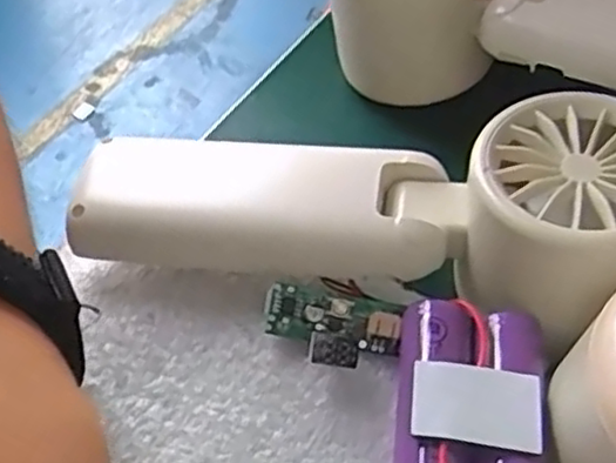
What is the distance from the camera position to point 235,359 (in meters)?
0.219

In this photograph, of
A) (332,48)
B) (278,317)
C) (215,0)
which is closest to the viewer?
(278,317)

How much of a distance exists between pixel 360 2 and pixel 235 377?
0.419 ft

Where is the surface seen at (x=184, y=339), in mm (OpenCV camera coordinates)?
(-34, 30, 224)

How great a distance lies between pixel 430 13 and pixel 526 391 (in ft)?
0.421

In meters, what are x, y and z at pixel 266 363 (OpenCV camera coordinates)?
(-0.011, 0.036, 0.217)

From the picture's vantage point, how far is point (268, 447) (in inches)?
8.00

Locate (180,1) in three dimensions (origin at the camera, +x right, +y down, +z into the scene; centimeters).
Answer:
(-23.1, -41.3, 149.0)

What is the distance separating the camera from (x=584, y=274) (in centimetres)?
19.3

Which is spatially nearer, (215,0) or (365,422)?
(365,422)

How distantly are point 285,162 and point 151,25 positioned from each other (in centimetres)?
128.8

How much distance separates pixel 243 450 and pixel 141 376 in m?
0.036

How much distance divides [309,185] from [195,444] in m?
0.079

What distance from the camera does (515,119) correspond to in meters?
0.217

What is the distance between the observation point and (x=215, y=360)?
21.9 cm

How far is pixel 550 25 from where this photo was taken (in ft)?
0.798

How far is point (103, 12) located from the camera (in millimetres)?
1481

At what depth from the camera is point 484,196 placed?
0.203 meters

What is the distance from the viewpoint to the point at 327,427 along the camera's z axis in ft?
0.678

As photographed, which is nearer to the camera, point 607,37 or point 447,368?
point 447,368

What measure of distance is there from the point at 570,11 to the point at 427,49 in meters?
0.047

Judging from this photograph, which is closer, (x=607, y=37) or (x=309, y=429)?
(x=309, y=429)

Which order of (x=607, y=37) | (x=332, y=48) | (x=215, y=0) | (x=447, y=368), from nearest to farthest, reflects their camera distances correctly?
(x=447, y=368), (x=607, y=37), (x=332, y=48), (x=215, y=0)
